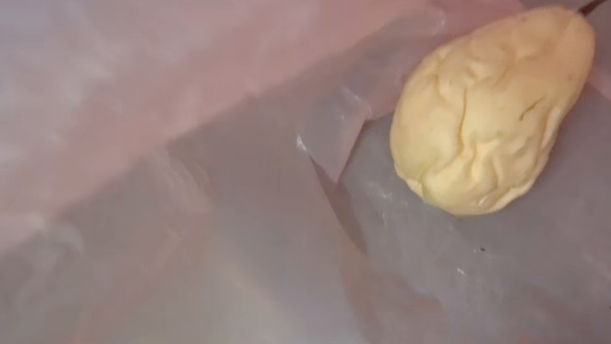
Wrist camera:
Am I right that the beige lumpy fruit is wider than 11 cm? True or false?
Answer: False
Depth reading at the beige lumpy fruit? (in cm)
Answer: It's roughly 20.0 cm from the lens.
